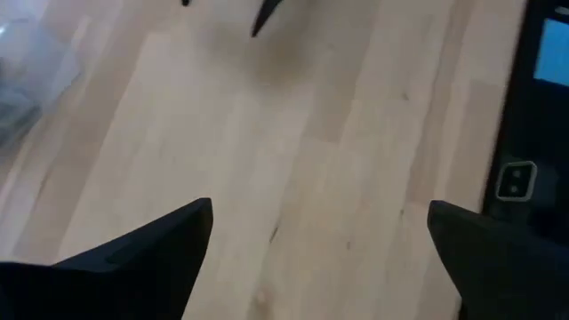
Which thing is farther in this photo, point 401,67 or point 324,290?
point 401,67

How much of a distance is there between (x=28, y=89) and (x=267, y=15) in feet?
1.05

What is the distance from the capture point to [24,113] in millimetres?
358

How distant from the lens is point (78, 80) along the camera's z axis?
1.199ft

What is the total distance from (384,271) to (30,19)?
0.55 meters

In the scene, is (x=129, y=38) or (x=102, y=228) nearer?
(x=102, y=228)

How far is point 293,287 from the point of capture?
337 mm

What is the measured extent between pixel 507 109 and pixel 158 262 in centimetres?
44.4

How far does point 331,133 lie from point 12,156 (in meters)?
0.40

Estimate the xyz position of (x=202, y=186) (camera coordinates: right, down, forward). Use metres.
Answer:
(-0.103, 0.028, 0.350)

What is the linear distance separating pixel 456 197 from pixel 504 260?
32.3 cm

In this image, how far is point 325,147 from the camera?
1.179ft

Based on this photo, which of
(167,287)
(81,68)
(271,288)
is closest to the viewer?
(167,287)

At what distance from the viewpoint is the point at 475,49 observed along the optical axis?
0.38 m

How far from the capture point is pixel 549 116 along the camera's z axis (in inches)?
14.34

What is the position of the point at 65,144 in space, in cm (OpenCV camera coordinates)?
(-27.5, -2.4, 35.4)

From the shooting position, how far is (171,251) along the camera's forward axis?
3.03 inches

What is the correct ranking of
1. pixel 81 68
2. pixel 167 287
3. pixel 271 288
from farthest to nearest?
pixel 81 68 → pixel 271 288 → pixel 167 287

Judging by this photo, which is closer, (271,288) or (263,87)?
(271,288)

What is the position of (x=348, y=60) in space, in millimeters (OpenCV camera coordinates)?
(81, -134, 375)

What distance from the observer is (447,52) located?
0.38 metres

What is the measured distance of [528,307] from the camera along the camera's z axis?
66 mm

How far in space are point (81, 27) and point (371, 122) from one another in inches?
15.71
